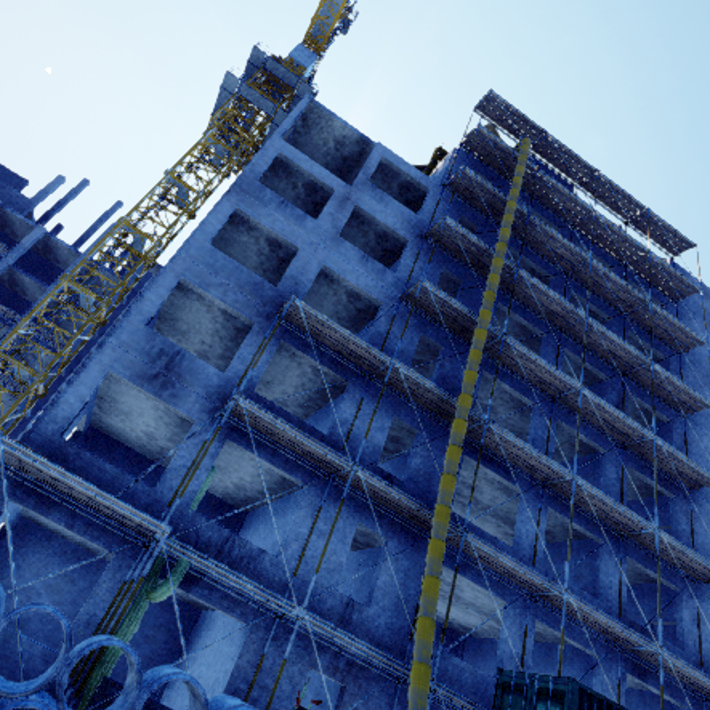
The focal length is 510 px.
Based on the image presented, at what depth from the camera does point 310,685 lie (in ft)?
62.2

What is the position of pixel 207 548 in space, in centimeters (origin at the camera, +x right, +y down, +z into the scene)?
(-403, 518, 1418)

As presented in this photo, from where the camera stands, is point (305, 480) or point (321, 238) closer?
point (305, 480)

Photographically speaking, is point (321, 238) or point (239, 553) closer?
point (239, 553)

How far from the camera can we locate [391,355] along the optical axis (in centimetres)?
1984

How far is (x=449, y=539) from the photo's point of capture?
17.2 meters

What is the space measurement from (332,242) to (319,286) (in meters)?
2.10

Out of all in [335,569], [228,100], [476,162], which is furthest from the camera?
[228,100]

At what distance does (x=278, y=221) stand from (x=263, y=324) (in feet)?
15.3

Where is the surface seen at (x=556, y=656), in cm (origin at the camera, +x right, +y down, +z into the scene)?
(758, 1130, 2110)

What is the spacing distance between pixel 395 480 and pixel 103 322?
19746 mm

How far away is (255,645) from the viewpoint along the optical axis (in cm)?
1392

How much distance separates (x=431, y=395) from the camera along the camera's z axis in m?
18.4

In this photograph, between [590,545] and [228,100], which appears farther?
[228,100]

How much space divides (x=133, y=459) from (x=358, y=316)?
37.0ft

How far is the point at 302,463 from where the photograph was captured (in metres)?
16.2

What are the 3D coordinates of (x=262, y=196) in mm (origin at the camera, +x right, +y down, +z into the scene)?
(-3740, -6391, 19811)

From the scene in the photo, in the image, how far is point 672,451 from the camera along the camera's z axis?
22.8 metres

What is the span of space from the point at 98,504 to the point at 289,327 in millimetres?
8238

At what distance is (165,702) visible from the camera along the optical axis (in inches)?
717

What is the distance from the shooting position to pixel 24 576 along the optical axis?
60.2 ft

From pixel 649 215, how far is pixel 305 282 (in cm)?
2423

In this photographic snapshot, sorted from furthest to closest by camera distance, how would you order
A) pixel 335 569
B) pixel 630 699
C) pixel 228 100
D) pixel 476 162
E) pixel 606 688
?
1. pixel 228 100
2. pixel 476 162
3. pixel 630 699
4. pixel 606 688
5. pixel 335 569
